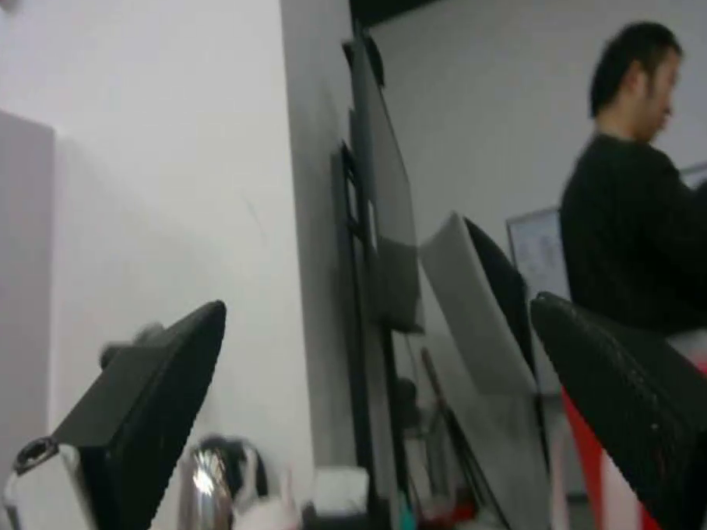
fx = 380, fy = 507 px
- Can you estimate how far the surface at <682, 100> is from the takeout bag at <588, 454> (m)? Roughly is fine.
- ~3.3 m
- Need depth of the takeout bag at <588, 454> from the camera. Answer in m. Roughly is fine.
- ~0.3 m
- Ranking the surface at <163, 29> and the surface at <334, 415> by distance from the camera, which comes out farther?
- The surface at <163, 29>
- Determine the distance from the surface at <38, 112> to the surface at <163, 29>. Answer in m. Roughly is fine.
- ~0.5 m
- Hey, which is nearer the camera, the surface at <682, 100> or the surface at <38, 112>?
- The surface at <38, 112>
